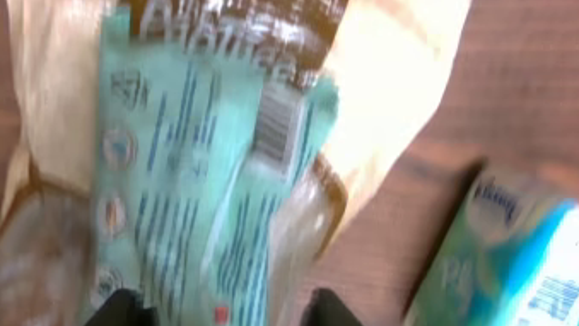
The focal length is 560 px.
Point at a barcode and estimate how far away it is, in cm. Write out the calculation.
Position in the image: (274, 140)
Opposite edges: (257, 125), (297, 133)
Span in pixels = √((297 - 257)² + (133 - 125)²) = 41 px
Actual span ≈ 1.3 cm
Depth = focal length · actual span / span in pixels = 560 · 1.3 / 41 = 17.8 cm
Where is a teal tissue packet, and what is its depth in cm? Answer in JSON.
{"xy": [537, 250], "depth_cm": 15.6}
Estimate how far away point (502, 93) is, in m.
0.20
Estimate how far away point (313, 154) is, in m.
0.17
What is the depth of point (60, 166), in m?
0.19
